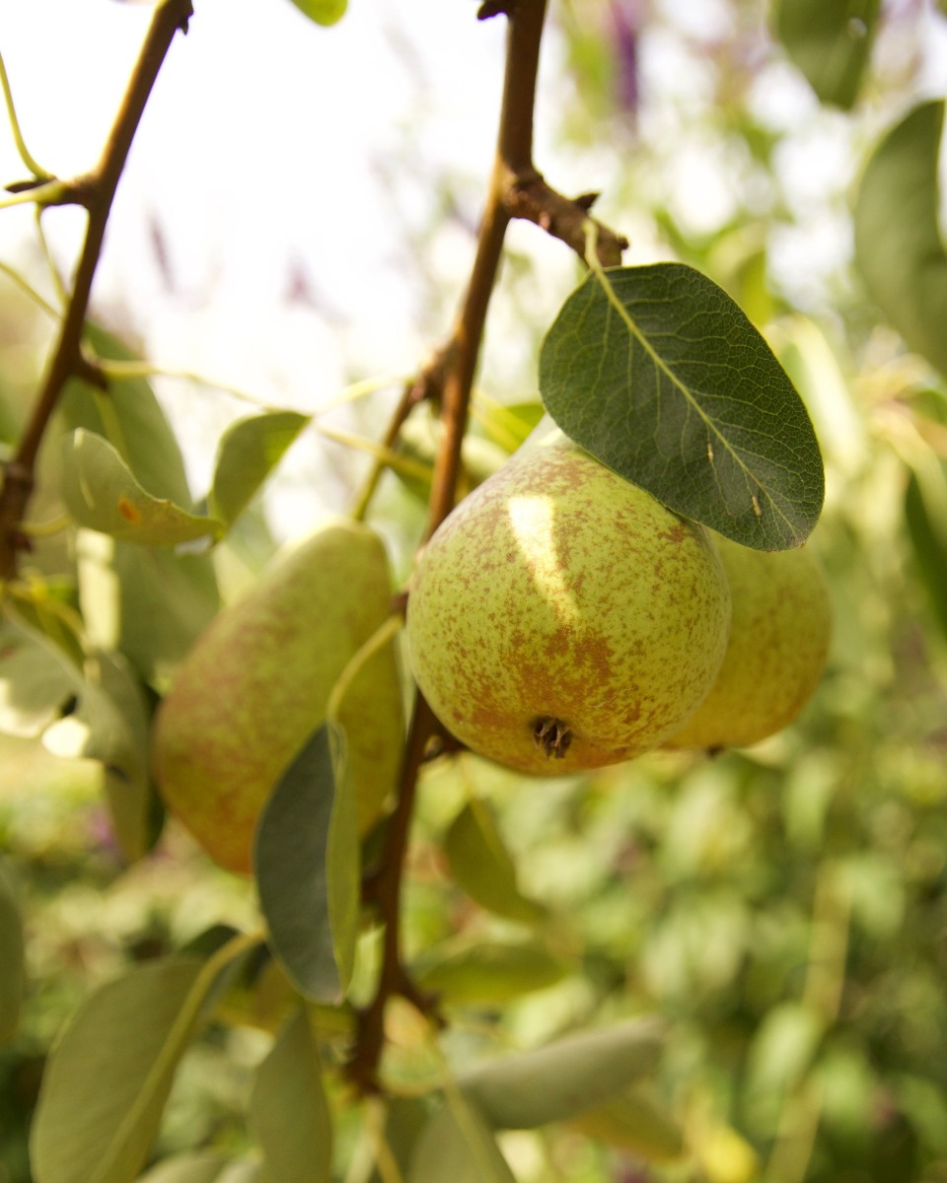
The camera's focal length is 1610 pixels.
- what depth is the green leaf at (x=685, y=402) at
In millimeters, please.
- 303 millimeters
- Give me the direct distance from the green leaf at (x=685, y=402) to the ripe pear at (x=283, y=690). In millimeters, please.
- 128 millimeters
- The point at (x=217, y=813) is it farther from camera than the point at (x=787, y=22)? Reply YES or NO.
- NO
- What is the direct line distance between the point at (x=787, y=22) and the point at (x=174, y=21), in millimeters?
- 210 millimeters
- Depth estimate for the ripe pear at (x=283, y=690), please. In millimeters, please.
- 379 millimeters
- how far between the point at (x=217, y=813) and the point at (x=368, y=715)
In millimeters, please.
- 42 millimeters
